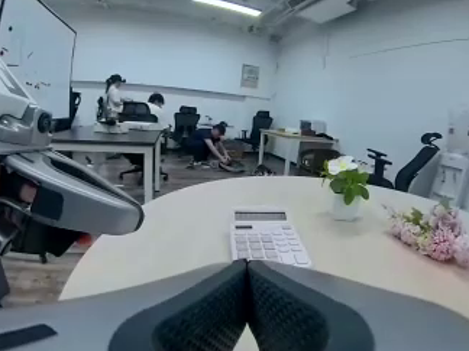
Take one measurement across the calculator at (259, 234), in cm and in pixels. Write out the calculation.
Real size ~ 12.3 cm
Endpoints: (230, 231), (300, 240)
Size in the image = sqrt((300 - 230)**2 + (240 - 231)**2) = 71 px
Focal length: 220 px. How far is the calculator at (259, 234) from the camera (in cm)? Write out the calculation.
Depth = focal length * real size / size in the image = 220 * 12.3 / 71 = 38.1 cm
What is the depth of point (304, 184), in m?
0.76
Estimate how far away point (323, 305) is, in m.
0.07
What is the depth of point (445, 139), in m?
1.84
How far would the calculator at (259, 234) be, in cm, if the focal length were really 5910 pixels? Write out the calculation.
Depth = focal length * real size / size in the image = 5910 * 12.3 / 71 = 1023.8 cm
